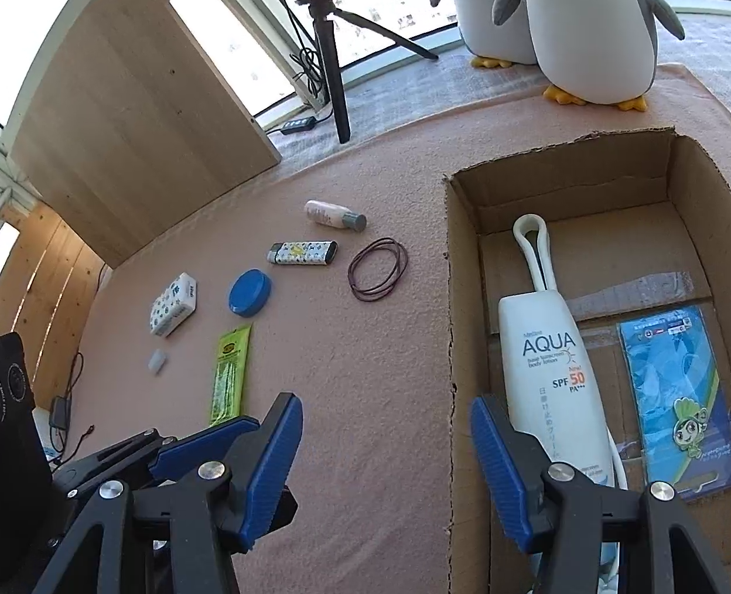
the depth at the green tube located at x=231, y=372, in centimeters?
31.1 centimeters
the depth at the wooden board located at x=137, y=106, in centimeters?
40.9 centimeters
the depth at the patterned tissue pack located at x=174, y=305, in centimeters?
39.5 centimeters
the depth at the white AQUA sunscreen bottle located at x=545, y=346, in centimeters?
15.6 centimeters
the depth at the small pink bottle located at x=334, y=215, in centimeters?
33.0 centimeters
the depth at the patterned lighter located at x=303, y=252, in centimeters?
33.7 centimeters
